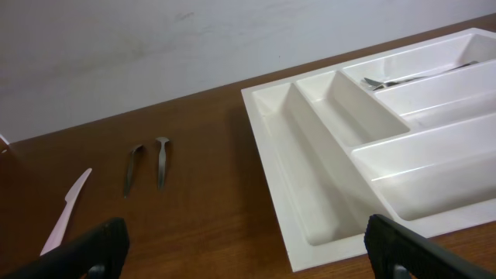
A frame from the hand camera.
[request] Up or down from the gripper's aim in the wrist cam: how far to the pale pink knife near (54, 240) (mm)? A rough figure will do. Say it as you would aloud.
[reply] Down one hundred ninety-three millimetres
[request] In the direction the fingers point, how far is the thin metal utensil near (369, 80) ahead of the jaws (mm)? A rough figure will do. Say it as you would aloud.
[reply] Three hundred eighty-six millimetres
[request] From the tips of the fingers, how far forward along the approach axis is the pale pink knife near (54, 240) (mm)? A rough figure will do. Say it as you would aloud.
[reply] One hundred sixty-six millimetres
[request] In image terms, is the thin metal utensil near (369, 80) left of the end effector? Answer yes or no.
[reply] No
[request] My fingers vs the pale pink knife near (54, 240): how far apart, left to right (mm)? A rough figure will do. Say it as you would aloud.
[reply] Left two hundred fifty-eight millimetres
